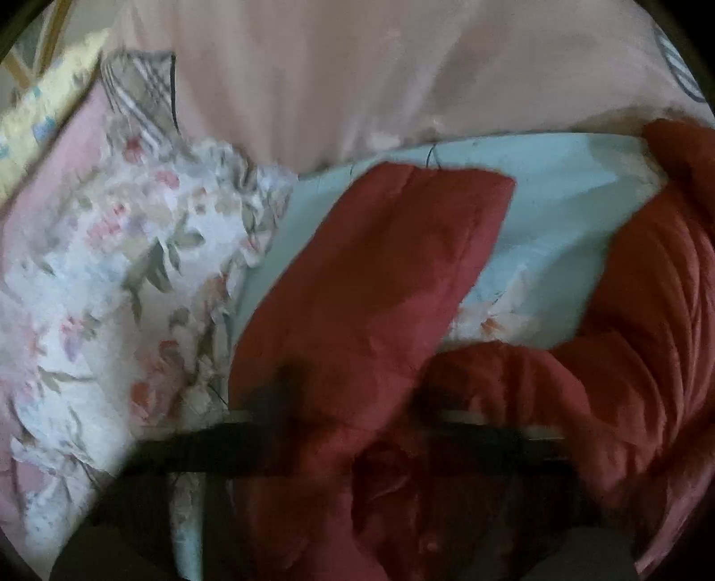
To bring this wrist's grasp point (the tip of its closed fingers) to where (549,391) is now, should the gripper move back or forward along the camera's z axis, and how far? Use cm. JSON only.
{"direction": "back", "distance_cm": 4.2}

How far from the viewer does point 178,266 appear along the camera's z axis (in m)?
0.226

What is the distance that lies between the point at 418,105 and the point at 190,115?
9.38 inches

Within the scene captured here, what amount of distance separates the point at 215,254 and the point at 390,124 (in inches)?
7.98

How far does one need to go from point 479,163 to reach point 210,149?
276mm

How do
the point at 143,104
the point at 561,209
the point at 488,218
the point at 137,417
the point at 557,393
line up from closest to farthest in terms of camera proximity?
the point at 557,393 < the point at 488,218 < the point at 561,209 < the point at 137,417 < the point at 143,104

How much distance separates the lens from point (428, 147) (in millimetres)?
200

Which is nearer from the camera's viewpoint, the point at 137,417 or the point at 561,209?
the point at 561,209

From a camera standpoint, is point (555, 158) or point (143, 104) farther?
point (143, 104)

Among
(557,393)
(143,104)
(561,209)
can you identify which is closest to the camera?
(557,393)

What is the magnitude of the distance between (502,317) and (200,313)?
0.251m

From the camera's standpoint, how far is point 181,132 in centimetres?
24.8

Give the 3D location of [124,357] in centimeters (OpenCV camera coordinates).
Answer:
(-20.0, 5.9, 18.6)

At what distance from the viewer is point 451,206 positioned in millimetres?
117

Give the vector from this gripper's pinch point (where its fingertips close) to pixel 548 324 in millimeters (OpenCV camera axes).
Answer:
(122, -16, 0)

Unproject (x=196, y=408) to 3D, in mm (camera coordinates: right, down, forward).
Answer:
(-146, 114, 227)

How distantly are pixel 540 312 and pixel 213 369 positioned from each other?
27.2cm

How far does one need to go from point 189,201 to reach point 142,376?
0.585 feet

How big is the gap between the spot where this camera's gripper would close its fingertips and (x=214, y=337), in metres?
0.173

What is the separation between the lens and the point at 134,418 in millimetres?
180

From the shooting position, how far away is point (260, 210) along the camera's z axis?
28.6 cm

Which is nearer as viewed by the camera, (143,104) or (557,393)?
(557,393)

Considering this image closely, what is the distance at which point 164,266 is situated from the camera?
21.9 cm

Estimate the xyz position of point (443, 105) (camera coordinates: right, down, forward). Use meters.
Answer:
(0.077, -0.147, 0.170)

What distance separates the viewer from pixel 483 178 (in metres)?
0.122

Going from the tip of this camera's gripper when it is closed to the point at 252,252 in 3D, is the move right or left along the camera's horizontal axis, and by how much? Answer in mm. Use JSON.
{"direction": "left", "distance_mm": 93}

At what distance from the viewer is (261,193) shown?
29.3 cm
